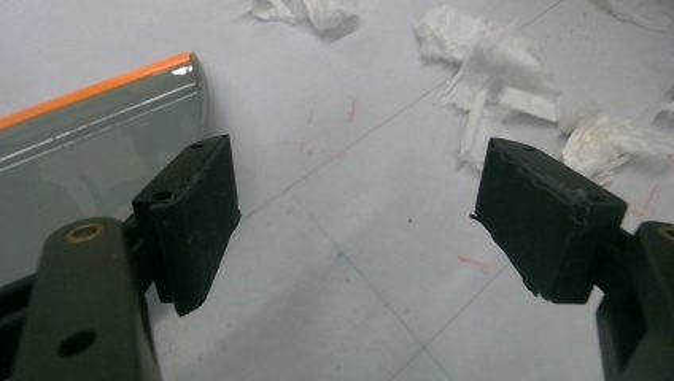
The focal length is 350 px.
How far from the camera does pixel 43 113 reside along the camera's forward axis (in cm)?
19.8

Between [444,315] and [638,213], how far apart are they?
104 mm

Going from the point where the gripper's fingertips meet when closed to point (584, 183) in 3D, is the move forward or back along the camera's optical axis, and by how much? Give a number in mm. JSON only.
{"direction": "back", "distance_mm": 27}

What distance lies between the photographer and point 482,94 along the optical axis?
18.9cm

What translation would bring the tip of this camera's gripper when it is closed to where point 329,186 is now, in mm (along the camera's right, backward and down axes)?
(-8, -63, 3)

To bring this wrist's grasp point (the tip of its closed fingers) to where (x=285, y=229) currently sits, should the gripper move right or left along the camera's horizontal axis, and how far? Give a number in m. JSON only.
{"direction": "left", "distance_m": 0.029}

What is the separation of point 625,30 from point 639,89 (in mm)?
51

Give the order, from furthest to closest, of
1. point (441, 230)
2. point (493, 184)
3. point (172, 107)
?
1. point (172, 107)
2. point (441, 230)
3. point (493, 184)

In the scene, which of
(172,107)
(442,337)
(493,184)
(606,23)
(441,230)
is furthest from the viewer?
(606,23)

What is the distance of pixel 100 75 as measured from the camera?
0.712 ft

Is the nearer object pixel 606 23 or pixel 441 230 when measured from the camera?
pixel 441 230

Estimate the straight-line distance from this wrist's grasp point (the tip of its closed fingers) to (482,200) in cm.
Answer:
4.0

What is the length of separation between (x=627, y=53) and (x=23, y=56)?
38.5cm

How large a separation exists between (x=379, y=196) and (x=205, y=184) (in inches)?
3.83

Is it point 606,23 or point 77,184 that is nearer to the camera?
point 77,184

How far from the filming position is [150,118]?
7.68 inches

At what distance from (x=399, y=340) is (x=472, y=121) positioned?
0.118m

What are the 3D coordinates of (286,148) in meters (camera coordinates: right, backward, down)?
(-0.027, -0.184, -0.023)

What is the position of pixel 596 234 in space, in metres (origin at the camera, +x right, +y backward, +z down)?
(0.055, -0.073, 0.009)

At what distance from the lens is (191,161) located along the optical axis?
0.089 meters

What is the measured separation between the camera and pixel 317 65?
0.700ft

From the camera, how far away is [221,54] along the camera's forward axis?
0.223m

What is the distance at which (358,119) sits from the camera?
19.1cm

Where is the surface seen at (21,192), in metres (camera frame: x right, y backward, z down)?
(-0.161, -0.175, 0.001)

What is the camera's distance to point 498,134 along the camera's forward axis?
18.1 cm

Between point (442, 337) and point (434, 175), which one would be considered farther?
point (434, 175)

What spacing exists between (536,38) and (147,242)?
0.244m
